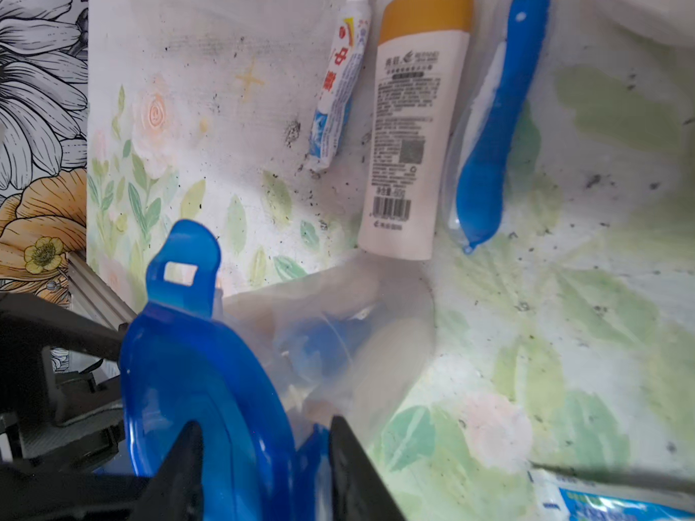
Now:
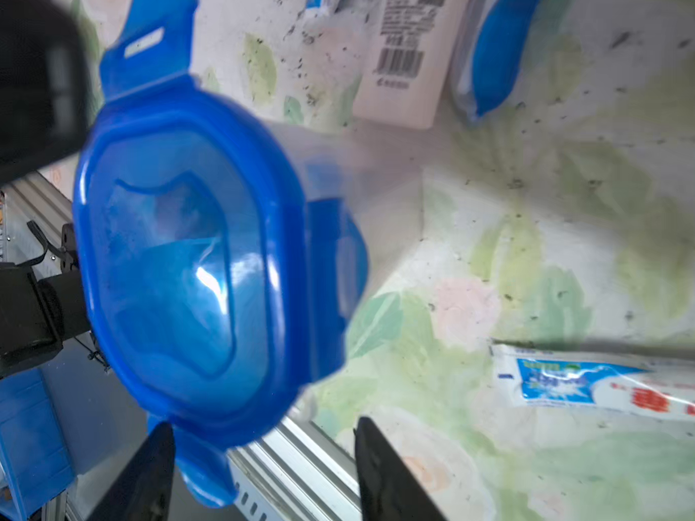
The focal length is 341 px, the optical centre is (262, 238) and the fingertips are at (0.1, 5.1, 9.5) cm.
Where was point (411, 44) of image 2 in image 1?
[398, 194]
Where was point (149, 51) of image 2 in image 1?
[183, 286]
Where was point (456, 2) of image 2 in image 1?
[433, 158]
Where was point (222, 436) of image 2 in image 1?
out of view
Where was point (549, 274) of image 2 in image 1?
[575, 397]
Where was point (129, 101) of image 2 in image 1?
[165, 310]
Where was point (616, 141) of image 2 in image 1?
[612, 270]
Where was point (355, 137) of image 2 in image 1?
[365, 260]
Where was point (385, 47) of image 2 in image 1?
[376, 195]
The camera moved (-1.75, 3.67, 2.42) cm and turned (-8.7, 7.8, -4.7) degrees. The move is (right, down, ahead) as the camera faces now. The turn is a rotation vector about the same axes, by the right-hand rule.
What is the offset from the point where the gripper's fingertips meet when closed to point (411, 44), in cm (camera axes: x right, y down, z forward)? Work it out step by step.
Same point in image 1: (398, 194)
Lens distortion: small, but non-square pixels can throw off triangulation
Depth: about 14.8 cm
Right of the camera: about 6.5 cm
Down from the camera: about -7.9 cm
From the fingertips = (right, down, depth) - fingertips = (6.5, -7.9, 14.8) - (0.1, 5.1, 9.5) = (6.4, -13.0, 5.3) cm
Would closing now pinch that exact spot? no
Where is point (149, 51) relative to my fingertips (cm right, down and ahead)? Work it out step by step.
Same point in image 1: (183, 286)
Lens distortion: small, but non-square pixels can throw off triangulation
Depth: about 7.5 cm
Right of the camera: about -2.5 cm
Down from the camera: about -3.9 cm
From the fingertips = (right, down, depth) - fingertips = (-2.5, -3.9, 7.5) - (0.1, 5.1, 9.5) = (-2.6, -9.0, -2.0) cm
Would closing now pinch that exact spot? no
